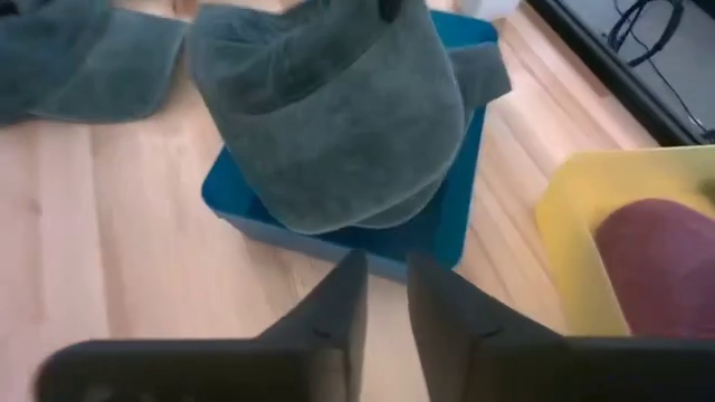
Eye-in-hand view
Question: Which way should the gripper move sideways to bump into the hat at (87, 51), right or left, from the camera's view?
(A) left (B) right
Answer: (A) left

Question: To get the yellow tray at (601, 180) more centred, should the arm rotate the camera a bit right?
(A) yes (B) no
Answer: (A) yes

